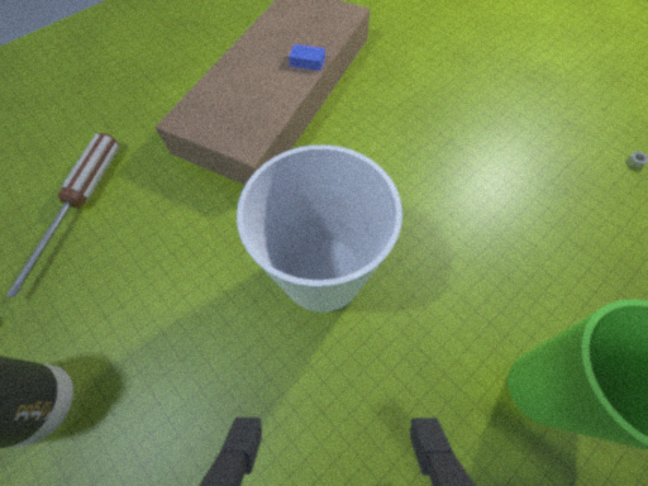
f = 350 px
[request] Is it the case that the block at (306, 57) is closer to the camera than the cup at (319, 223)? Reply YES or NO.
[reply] NO
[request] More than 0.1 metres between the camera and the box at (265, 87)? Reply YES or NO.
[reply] YES
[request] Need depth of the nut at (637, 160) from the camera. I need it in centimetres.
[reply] 31
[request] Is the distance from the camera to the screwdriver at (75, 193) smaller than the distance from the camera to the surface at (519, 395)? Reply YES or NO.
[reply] NO
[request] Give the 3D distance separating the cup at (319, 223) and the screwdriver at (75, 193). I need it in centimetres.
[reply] 21
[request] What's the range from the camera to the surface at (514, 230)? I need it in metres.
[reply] 0.29
